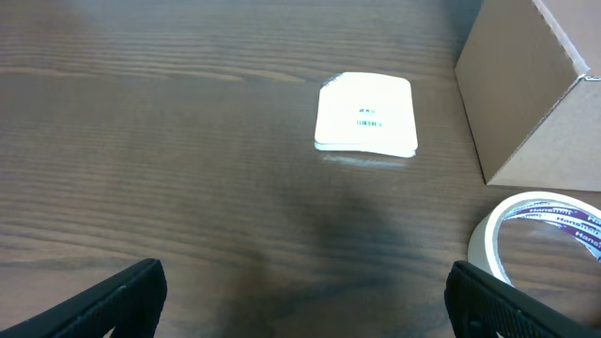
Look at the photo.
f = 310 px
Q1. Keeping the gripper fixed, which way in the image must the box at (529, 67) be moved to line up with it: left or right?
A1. left

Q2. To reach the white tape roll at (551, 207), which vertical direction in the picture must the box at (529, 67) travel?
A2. down

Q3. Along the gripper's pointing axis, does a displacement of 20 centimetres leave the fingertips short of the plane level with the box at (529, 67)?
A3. No.

